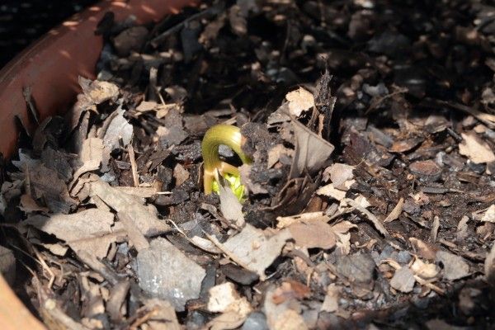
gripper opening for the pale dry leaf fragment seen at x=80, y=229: 1.5 centimeters
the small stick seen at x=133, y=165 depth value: 37.8 centimeters
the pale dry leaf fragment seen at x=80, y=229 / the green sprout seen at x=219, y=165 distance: 5.8 centimeters
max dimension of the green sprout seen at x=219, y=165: 2.5 centimeters
